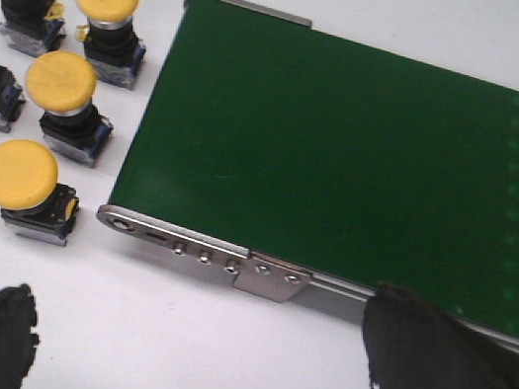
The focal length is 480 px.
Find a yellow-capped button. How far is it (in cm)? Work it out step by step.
Location: (19, 170)
Edge pixels: (18, 140), (18, 209)
Size in pixels = 209 - 140 = 69 px
True size ≈ 3.7 cm
Distance from the camera = focal length * true size / size in pixels = 480 * 3.7 / 69 = 25.7 cm
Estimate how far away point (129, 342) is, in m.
0.291
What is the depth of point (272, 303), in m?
0.307
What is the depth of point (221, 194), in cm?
25.4
